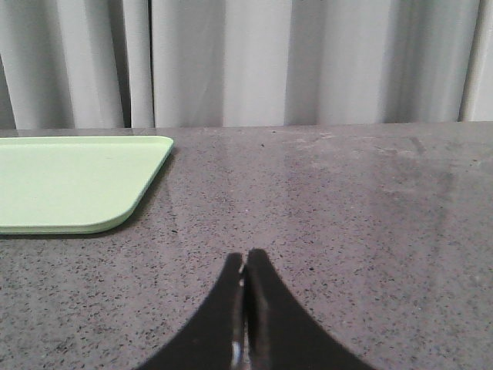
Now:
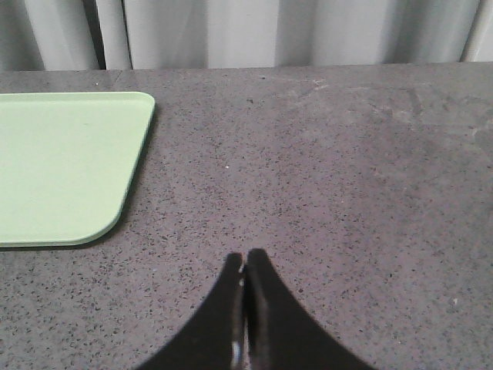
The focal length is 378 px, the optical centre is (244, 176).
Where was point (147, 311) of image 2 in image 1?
[152, 282]
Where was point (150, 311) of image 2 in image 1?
[155, 282]
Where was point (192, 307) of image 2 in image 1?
[198, 279]
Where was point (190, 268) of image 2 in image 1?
[198, 252]
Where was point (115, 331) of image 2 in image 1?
[117, 296]
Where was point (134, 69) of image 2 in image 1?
[156, 127]
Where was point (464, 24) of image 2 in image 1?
[457, 87]
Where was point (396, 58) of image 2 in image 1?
[397, 119]
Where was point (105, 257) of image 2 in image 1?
[114, 244]
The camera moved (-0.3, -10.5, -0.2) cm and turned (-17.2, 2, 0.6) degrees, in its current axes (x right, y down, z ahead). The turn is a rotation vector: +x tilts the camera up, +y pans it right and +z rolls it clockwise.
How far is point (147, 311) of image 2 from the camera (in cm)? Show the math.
Match in image 1: (152, 282)
Lens distortion: small
With the camera's turn undone = (152, 282) rotated by (17.2, -2, -0.6) degrees = (142, 167)
Parallax in y = 167 - 311 = -144 px
Pixels from centre = 167 - 176 = -9 px
Depth = (focal length * move down - pixels from centre * move ahead) / parallax = (378 * (-10.5) - (-9) * (-0.2)) / (-144) = (-3969 - 1.8) / (-144) = -3970.8 / (-144) = 27.6 cm
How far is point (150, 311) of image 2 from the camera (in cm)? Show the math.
Match in image 1: (155, 282)
Lens distortion: small
With the camera's turn undone = (155, 282) rotated by (17.2, -2, -0.6) degrees = (145, 167)
Parallax in y = 167 - 311 = -144 px
Pixels from centre = 167 - 176 = -9 px
Depth = (focal length * move down - pixels from centre * move ahead) / parallax = (378 * (-10.5) - (-9) * (-0.2)) / (-144) = (-3969 - 1.8) / (-144) = -3970.8 / (-144) = 27.6 cm
